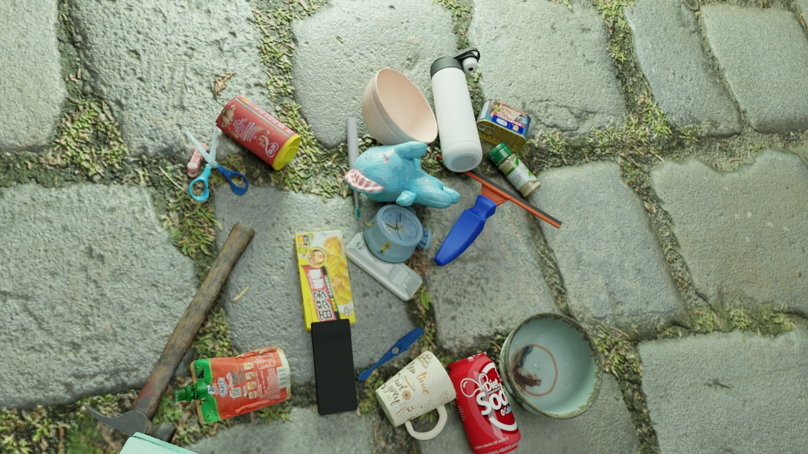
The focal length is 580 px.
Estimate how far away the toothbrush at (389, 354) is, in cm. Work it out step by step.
Edge pixels: (361, 381), (422, 327)
Real size across the view ≈ 12.5 cm
Size in pixels = √((422 - 361)² + (381 - 327)²) = 81 px
Distance from the camera = focal length · real size / size in pixels = 580 · 12.5 / 81 = 89.5 cm
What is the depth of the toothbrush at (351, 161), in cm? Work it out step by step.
Edge pixels: (351, 117), (356, 218)
Real size across the view ≈ 17.2 cm
Size in pixels = √((356 - 351)² + (218 - 117)²) = 101 px
Distance from the camera = focal length · real size / size in pixels = 580 · 17.2 / 101 = 98.8 cm
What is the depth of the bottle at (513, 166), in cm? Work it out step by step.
Edge pixels: (493, 148), (534, 191)
Real size across the view ≈ 10.8 cm
Size in pixels = √((534 - 493)² + (191 - 148)²) = 59 px
Distance from the camera = focal length · real size / size in pixels = 580 · 10.8 / 59 = 106.2 cm
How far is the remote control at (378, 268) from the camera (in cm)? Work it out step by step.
Edge pixels: (349, 241), (415, 292)
Real size across the view ≈ 13.4 cm
Size in pixels = √((415 - 349)² + (292 - 241)²) = 83 px
Distance from the camera = focal length · real size / size in pixels = 580 · 13.4 / 83 = 93.6 cm
